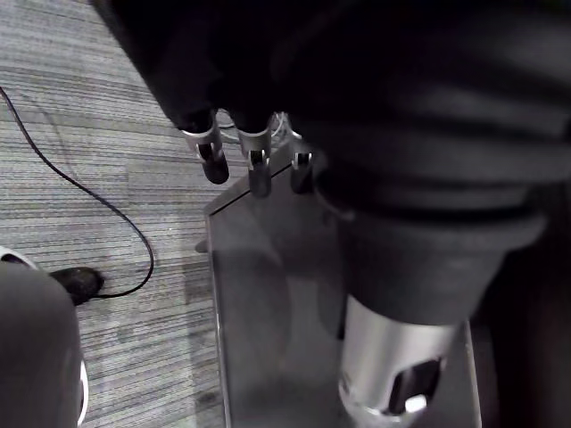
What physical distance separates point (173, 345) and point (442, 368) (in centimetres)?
58.1

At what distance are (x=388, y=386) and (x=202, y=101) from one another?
0.103 meters

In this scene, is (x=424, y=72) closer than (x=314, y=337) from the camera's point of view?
Yes

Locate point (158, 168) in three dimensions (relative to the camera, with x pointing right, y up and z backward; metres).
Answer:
(-0.284, 0.113, -0.574)

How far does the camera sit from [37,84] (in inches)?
19.80

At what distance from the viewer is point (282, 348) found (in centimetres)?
21.8

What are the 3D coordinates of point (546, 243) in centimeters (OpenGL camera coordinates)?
(7.1, -0.6, -7.5)

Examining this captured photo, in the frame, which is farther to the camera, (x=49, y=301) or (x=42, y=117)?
(x=42, y=117)

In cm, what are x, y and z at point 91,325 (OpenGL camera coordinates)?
(-37.1, -19.1, -50.1)

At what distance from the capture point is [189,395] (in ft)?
1.856

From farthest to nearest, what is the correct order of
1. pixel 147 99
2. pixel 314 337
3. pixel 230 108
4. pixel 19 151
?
1. pixel 147 99
2. pixel 19 151
3. pixel 314 337
4. pixel 230 108

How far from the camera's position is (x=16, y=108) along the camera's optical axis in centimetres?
48.5

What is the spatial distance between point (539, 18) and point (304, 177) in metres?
0.136

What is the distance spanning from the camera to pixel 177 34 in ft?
0.204

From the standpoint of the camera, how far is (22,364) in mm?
118

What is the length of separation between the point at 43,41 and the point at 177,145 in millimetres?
301

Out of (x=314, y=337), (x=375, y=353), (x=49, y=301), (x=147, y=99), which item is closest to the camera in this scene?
(x=375, y=353)

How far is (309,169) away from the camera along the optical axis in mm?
163

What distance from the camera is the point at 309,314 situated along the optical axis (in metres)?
0.187

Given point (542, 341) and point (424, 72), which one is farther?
point (542, 341)

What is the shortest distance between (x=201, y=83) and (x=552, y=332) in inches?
4.85

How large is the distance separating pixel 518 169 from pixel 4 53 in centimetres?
77.5

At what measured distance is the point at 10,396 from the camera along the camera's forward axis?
110 millimetres
